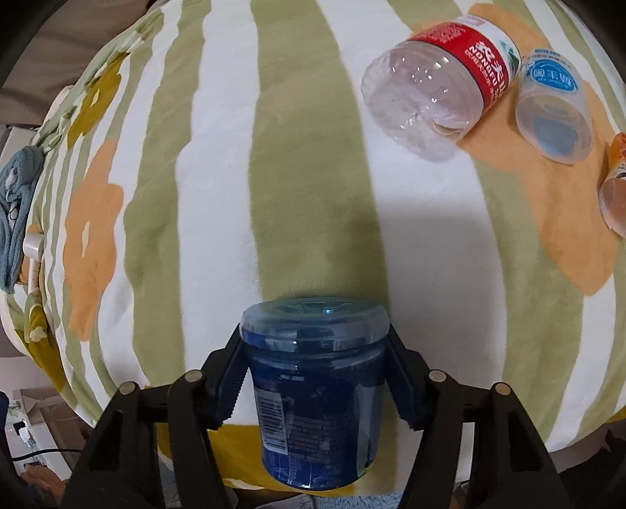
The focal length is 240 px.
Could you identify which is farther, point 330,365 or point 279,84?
point 279,84

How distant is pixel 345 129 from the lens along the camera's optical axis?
0.104 metres

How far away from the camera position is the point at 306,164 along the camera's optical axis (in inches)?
4.25

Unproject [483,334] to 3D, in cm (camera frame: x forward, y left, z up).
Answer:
(8.6, -7.7, -3.1)

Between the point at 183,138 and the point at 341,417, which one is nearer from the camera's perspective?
the point at 341,417

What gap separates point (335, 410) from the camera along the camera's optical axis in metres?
0.075

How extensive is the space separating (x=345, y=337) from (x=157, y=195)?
0.150m

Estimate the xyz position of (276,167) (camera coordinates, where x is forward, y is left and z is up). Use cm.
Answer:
(11.2, 1.8, 4.9)

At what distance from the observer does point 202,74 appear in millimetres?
133

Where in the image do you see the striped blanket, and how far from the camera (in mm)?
(297,176), 108 mm

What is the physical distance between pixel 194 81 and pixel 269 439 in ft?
0.804

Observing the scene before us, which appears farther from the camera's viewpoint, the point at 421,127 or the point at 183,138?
the point at 183,138

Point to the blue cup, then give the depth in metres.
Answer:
[317, 392], 0.075 metres

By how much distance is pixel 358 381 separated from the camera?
0.257 ft

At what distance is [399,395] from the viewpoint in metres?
0.076

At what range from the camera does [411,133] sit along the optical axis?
9.4cm

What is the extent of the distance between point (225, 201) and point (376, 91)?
0.316 ft

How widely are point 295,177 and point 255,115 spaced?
0.054 m

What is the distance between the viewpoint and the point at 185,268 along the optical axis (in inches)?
5.06
